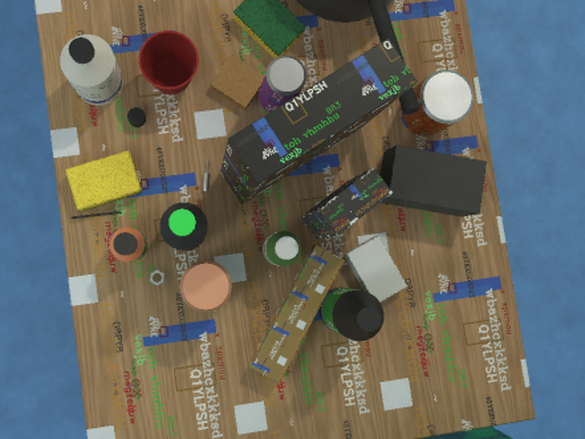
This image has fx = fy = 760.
Which of the spot at pixel [313, 31] and the bottle located at [92, 69] is at the greater distance from the camera? the spot at pixel [313, 31]
Which of the spot at pixel [269, 370] and the spot at pixel [51, 423] is at the front, depth-wise? the spot at pixel [269, 370]
The bottle located at [92, 69] from the spot at pixel [74, 243], distance? A rough figure will do. 0.26 metres
Tell me the distance from the viewpoint to the spot at pixel [287, 185]. A rough figure will do. 1.10 metres
